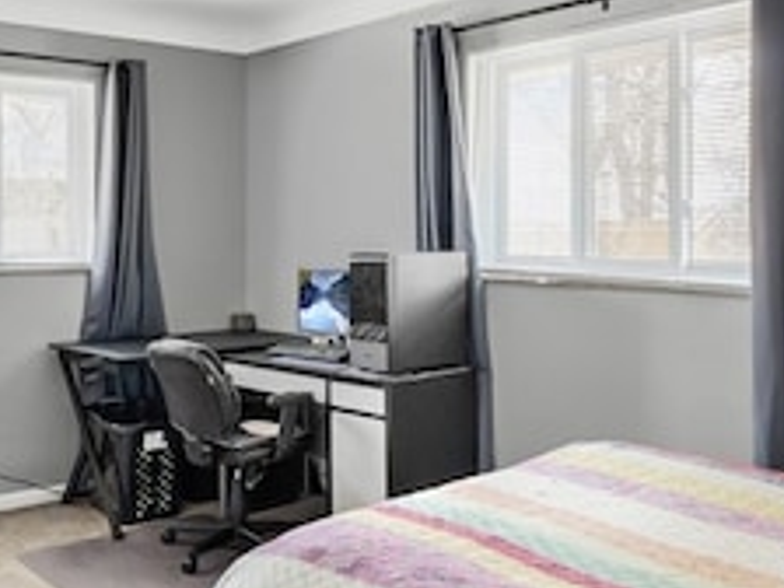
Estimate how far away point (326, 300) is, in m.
4.54
